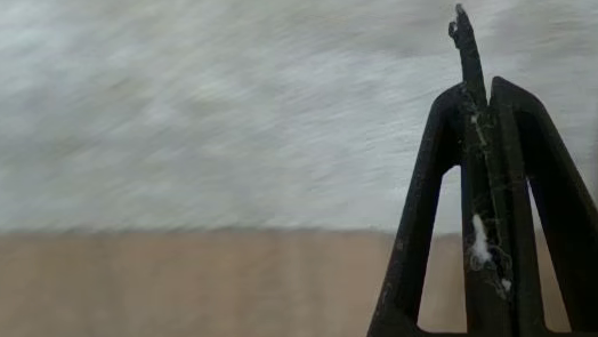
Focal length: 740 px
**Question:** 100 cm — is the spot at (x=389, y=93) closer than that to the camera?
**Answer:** Yes.

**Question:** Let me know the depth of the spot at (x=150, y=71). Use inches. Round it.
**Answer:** 20 in.

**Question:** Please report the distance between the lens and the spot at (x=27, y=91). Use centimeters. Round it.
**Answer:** 53 cm.

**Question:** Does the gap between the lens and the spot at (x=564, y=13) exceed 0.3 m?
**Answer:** Yes.

